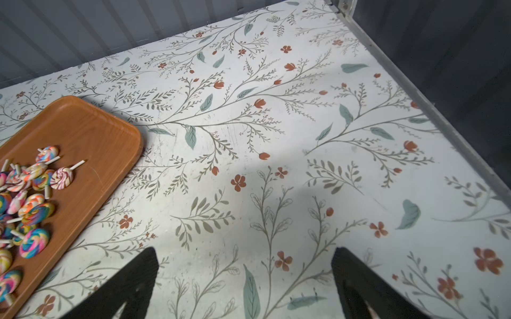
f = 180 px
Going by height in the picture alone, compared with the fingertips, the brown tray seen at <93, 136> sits higher.
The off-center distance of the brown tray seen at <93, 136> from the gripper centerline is 22cm left.
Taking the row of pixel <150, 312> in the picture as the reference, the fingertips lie above it.
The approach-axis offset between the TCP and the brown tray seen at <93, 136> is 17cm.
